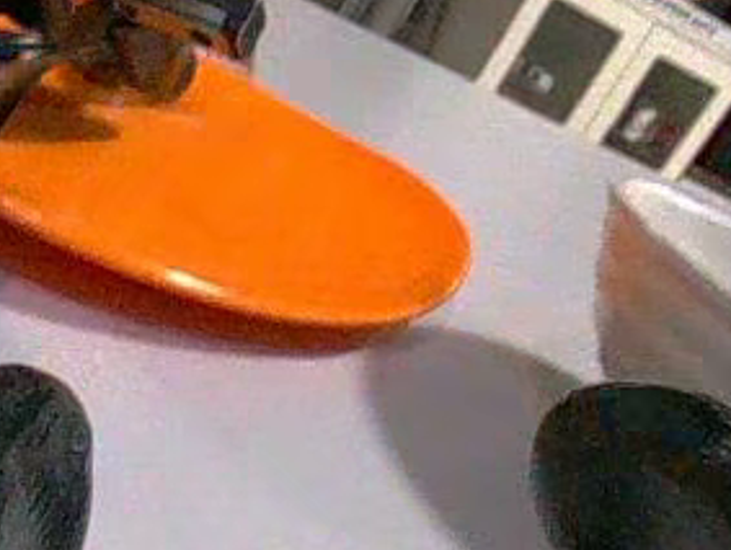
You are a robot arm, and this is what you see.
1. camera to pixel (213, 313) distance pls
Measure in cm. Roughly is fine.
Pixel (213, 313) appears at a camera distance of 24 cm.
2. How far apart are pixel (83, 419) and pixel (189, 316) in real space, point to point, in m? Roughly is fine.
A string stretched from pixel (83, 419) to pixel (189, 316) would measure 0.14 m.
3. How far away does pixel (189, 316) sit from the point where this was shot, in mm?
The depth of pixel (189, 316) is 233 mm.
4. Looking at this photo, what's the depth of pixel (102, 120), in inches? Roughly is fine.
Pixel (102, 120) is at a depth of 12 in.
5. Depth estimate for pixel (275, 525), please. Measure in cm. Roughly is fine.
The camera is separated from pixel (275, 525) by 18 cm.
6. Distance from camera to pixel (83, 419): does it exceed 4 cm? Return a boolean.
true
